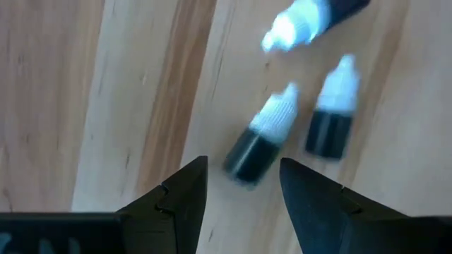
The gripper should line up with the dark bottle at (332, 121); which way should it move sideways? Right
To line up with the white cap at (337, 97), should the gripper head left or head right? Right
